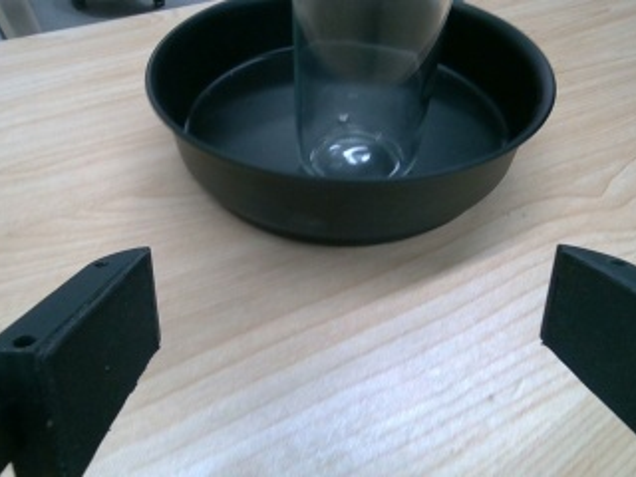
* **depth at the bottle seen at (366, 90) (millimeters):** 168
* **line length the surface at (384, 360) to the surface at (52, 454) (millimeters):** 128
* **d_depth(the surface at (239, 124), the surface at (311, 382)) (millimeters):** 94
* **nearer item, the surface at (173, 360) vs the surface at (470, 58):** surface at (173, 360)
